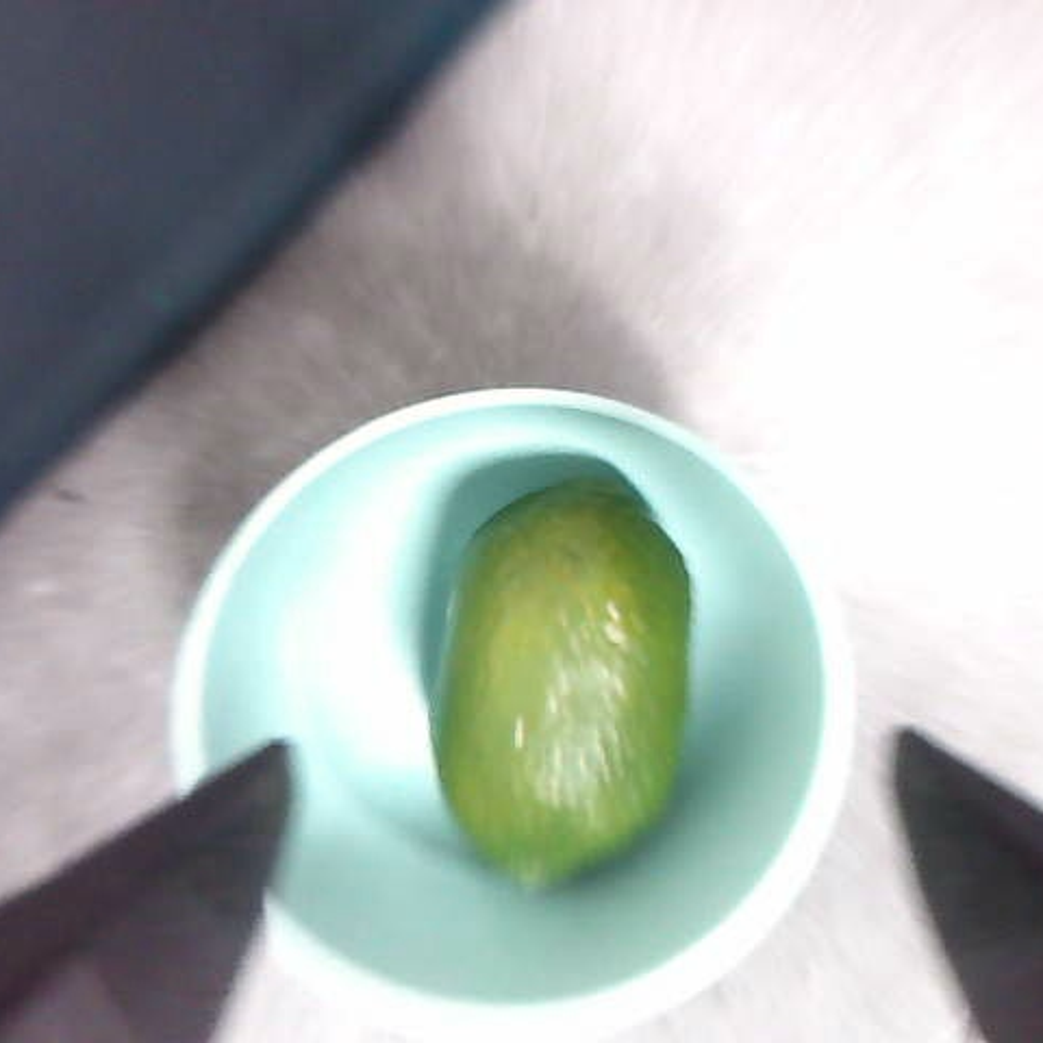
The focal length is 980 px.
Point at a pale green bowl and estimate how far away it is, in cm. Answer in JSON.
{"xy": [311, 639], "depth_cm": 23.2}
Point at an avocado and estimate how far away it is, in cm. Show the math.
Location: (568, 629)
Endpoints: (547, 882), (578, 481)
Size in the image = √((578 − 547)² + (882 − 481)²) = 402 px
Actual size ≈ 8.2 cm
Distance = focal length × actual size ÷ size in the image = 980 × 8.2 ÷ 402 = 20.0 cm
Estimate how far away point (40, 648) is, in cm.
22.7
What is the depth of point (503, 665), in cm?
19.1
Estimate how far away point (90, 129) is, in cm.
20.8
